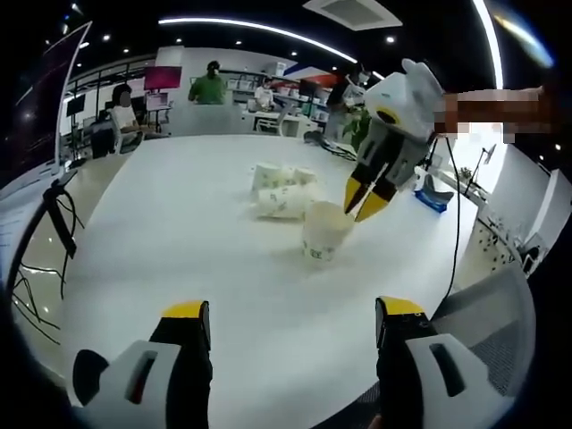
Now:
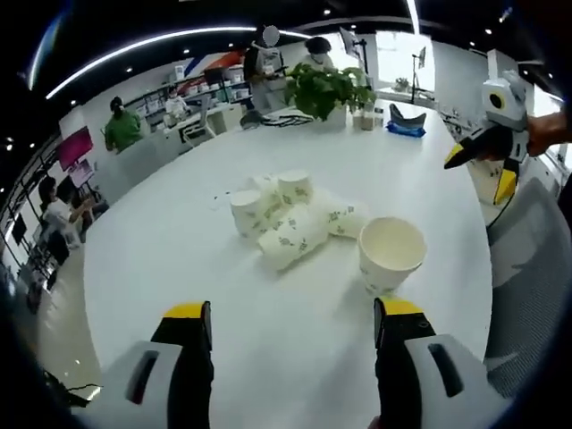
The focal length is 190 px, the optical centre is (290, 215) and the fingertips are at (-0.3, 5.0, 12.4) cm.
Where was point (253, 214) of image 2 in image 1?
[265, 176]
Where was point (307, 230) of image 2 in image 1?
[291, 199]
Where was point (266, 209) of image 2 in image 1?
[276, 179]
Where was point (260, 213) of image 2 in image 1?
[271, 178]
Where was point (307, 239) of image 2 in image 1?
[287, 205]
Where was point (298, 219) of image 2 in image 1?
[290, 190]
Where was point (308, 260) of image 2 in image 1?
[281, 222]
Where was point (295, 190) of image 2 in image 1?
[300, 179]
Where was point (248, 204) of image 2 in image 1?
[267, 168]
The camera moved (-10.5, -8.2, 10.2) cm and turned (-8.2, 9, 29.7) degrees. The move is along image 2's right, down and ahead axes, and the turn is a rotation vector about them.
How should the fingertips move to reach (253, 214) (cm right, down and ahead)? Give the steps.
Match in image 1: (265, 176)
Lens distortion: small
Without the rotation = (265, 176) rotated by (8.2, -9, -29.7) degrees = (209, 173)
Disparity in x = 209 − 253 = -44 px
Pixels from centre = 209 − 290 = -81 px
Depth = (focal length × move right − pixels from centre × move ahead) ÷ disparity = (190 × (-10.5) − (-81) × 10.2) ÷ (-44) = (-1995 − (-826.2)) ÷ (-44) = -1168.8 ÷ (-44) = 26.6 cm
Right of the camera = (x − centre x) × depth ÷ focal length = (253 − 290) × 26.6 ÷ 190 = -5.2 cm
Down from the camera = (y − centre y) × depth ÷ focal length = (214 − 215) × 26.6 ÷ 190 = -0.1 cm
Offset = (right, down, depth) − fingertips = (-5.2, -0.1, 26.6) − (-0.3, 5.0, 12.4) = (-4.9, -5.1, 14.2) cm
Between the fingers? no
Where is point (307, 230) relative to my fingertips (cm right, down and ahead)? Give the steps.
Match in image 1: (291, 199)
Lens distortion: small
Without the rotation = (291, 199) rotated by (8.2, -9, -29.7) degrees = (246, 181)
Disparity in x = 246 − 307 = -61 px
Pixels from centre = 246 − 290 = -44 px
Depth = (focal length × move right − pixels from centre × move ahead) ÷ disparity = (190 × (-10.5) − (-44) × 10.2) ÷ (-61) = (-1995 − (-448.8)) ÷ (-61) = -1546.2 ÷ (-61) = 25.3 cm
Right of the camera = (x − centre x) × depth ÷ focal length = (307 − 290) × 25.3 ÷ 190 = 2.3 cm
Down from the camera = (y − centre y) × depth ÷ focal length = (230 − 215) × 25.3 ÷ 190 = 2.0 cm
Offset = (right, down, depth) − fingertips = (2.3, 2.0, 25.3) − (-0.3, 5.0, 12.4) = (2.6, -3.0, 12.9) cm
Between the fingers? no
